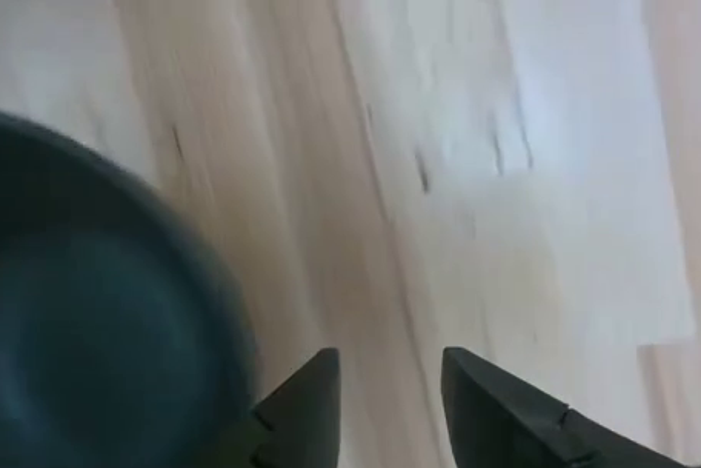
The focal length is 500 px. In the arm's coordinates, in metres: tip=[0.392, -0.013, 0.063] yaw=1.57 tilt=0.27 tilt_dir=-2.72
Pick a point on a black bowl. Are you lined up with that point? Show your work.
Black bowl: at (49, 336)
Going straight down, the gripper lands at: (394, 307)
Gap right in the picture ≈ -0.129 m
Gap up in the picture ≈ -0.012 m
Picture right, in the arm's axes = (cos(yaw), sin(yaw)) = (cos(1.57), sin(1.57)) = (0.001, 1.000)
Picture up, in the arm's axes = (-sin(yaw), cos(yaw)) = (-1.000, 0.001)
Move = gap right × picture right + gap up × picture up = -0.129 × (0.001, 1.000) + (-0.012) × (-1.000, 0.001) = (0.012, -0.129) m
Goal = tip + move = (0.392, -0.013) + (0.012, -0.129) = (0.404, -0.142) m
Distance to move = √(0.012² + (-0.129)²) = 0.130 m
Lined up (within 0.02 m)? 0.130 ≥ 0.02, so no
